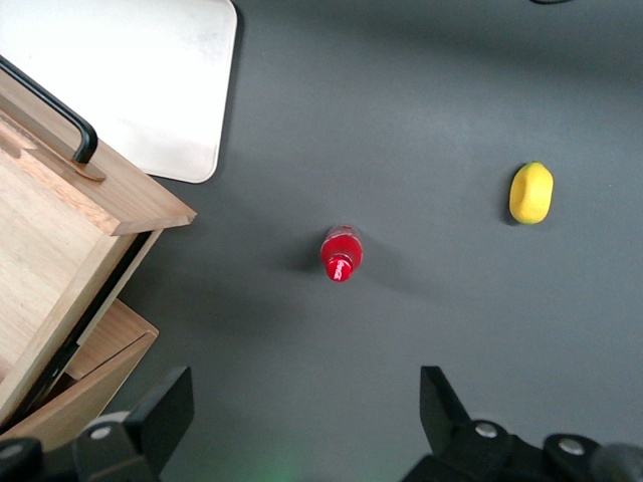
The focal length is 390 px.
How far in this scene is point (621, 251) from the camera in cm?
57.0

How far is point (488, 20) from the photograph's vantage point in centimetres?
52.8

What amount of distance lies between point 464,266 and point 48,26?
718 millimetres

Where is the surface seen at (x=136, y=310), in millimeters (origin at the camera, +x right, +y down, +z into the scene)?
(-315, 115, 638)

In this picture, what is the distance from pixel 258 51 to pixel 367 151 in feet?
0.694

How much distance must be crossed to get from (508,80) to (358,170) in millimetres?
244

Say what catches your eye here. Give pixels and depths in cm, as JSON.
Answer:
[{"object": "red bottle", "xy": [341, 252], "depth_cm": 43.4}]

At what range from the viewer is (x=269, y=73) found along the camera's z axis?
559 millimetres

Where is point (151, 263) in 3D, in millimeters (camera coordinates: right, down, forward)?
(-282, 36, 622)

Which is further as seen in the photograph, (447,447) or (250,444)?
(250,444)

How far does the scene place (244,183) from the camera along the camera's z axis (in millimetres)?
589

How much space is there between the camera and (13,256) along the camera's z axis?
0.424 metres

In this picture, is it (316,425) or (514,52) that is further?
(316,425)

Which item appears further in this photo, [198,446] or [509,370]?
[198,446]

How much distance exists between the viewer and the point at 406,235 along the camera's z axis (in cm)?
58.7

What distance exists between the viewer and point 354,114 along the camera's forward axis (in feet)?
1.842

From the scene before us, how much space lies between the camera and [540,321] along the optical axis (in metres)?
0.597

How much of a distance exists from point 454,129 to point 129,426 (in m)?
0.551
